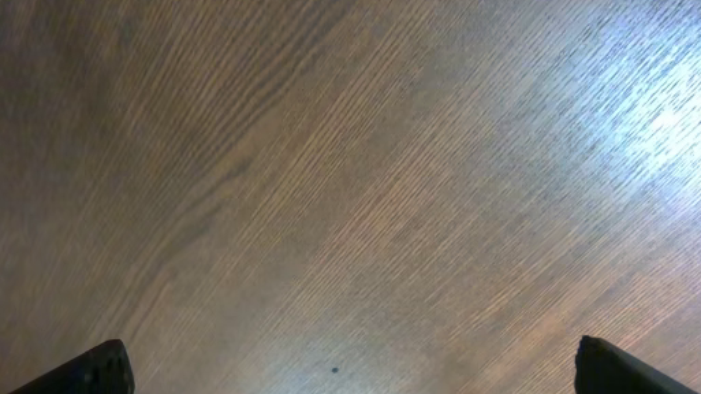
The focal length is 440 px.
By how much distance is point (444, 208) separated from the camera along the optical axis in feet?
0.891

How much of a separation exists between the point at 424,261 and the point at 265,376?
0.151 m

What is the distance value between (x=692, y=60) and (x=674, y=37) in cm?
1.7

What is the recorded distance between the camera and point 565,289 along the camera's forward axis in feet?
0.962

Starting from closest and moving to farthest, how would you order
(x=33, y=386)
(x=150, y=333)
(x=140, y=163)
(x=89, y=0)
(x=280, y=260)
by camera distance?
(x=33, y=386) → (x=89, y=0) → (x=140, y=163) → (x=280, y=260) → (x=150, y=333)

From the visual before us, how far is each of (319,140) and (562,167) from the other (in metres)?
0.142

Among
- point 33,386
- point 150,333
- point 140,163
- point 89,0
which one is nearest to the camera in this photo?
point 33,386

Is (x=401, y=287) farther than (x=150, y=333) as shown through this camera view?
No

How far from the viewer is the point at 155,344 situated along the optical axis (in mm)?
320

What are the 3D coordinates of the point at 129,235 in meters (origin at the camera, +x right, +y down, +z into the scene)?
(-0.144, 0.025, 0.284)

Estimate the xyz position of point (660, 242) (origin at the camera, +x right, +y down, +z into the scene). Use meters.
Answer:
(0.194, 0.029, 0.278)

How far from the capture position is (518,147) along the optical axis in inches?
10.04

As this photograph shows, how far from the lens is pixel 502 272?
28.9 centimetres

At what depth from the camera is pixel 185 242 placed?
11.23 inches

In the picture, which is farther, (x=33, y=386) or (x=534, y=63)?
(x=534, y=63)

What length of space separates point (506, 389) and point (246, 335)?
196mm

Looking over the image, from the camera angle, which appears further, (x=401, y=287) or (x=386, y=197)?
(x=401, y=287)

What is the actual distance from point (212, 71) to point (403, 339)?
216mm

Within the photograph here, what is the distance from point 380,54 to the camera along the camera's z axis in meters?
0.236

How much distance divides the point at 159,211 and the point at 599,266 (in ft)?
0.927

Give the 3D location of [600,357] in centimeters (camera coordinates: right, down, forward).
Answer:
(4.7, 3.0, 8.3)

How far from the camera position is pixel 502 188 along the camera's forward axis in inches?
10.45

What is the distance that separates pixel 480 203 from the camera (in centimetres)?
26.9
